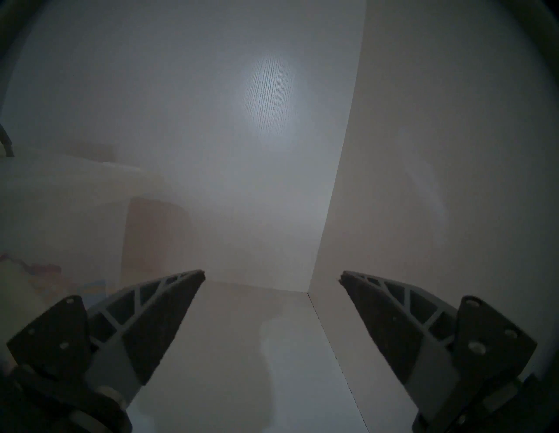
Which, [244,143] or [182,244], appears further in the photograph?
[182,244]

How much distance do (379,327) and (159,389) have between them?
257mm

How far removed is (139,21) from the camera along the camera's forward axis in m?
0.356

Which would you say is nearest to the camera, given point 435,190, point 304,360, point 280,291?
point 435,190

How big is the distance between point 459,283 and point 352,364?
204mm

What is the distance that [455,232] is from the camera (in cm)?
16.3

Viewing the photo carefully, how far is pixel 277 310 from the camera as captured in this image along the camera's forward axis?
423 millimetres

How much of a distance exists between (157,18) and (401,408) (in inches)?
29.52

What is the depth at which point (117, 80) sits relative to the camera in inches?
14.99

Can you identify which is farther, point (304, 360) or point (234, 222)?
point (234, 222)

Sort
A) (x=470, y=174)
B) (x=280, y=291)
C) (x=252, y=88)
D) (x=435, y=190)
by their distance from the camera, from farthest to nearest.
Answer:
(x=280, y=291) → (x=252, y=88) → (x=435, y=190) → (x=470, y=174)

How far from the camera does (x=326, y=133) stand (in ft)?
1.453

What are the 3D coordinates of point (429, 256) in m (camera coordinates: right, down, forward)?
(0.147, 0.041, 0.189)

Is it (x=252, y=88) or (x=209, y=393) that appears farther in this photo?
(x=252, y=88)

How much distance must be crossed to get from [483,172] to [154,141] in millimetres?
515

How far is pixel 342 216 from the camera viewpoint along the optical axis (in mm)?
403

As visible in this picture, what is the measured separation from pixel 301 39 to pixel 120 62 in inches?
15.40

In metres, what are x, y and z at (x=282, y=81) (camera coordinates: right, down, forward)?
(0.013, -0.271, 0.415)

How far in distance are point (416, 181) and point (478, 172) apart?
0.077 m

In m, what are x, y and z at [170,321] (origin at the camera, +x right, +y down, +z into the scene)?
(-0.042, 0.043, 0.079)

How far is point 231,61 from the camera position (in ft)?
1.308

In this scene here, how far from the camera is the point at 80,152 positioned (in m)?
0.401

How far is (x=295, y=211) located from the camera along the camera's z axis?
47.1 centimetres
